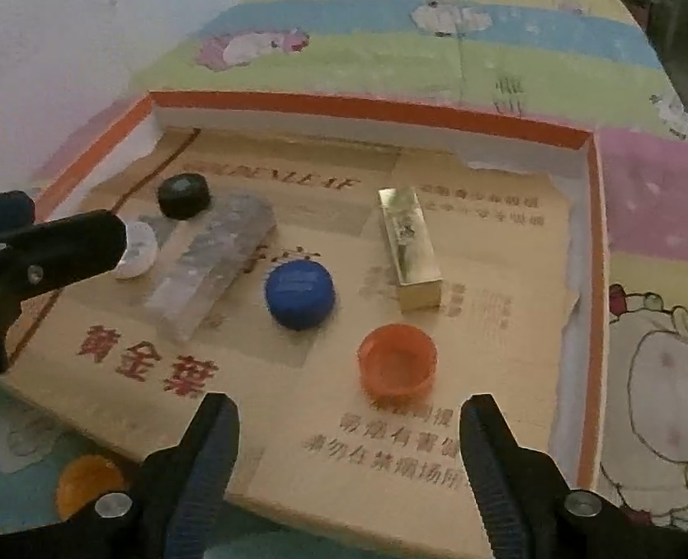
closer to camera (the point at x=484, y=216 vs the shallow cardboard tray at x=363, y=115): The point at x=484, y=216
the black cap at x=183, y=195 camera depth: 10.5 inches
the white cap at x=138, y=251 z-depth: 9.8 inches
3D distance between the blue cap at x=301, y=292 and the orange cap at x=398, y=360: 2.0 inches
